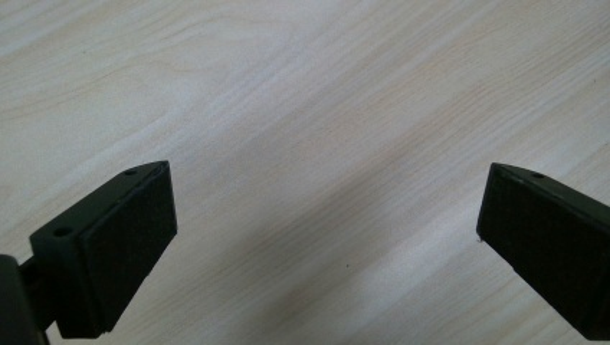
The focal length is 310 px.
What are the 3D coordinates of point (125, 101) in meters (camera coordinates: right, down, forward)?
(-0.080, -0.032, 0.138)

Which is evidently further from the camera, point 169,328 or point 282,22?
point 282,22

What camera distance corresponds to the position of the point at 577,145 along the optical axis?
0.481 feet

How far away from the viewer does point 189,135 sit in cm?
13.8

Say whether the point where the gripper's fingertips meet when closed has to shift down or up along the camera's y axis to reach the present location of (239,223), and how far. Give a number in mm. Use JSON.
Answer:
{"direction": "down", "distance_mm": 20}

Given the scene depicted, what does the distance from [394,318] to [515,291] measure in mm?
55

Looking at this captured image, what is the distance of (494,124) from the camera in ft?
0.478

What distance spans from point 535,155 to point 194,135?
0.157 metres

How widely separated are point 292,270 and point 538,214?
0.090m

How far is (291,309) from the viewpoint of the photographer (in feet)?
0.428

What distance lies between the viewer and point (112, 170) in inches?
5.28

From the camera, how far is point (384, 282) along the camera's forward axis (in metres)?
0.134

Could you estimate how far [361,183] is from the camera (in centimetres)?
13.9

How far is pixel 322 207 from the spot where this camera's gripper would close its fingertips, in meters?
0.029

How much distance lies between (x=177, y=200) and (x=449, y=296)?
124 mm

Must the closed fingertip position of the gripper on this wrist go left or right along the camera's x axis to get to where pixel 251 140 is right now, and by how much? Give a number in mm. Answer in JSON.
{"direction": "left", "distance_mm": 34}

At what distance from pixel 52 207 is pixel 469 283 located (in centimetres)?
18.2

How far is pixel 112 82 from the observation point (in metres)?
0.139

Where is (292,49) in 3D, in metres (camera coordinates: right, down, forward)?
(-0.006, -0.058, 0.146)

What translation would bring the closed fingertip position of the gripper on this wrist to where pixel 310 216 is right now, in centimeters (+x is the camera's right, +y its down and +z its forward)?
(-0.8, 1.7, 2.4)

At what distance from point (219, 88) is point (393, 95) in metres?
0.080

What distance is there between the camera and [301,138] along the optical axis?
0.140 m

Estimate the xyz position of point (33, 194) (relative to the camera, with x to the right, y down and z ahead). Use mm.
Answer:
(-115, 9, 131)

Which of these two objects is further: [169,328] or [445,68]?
[445,68]
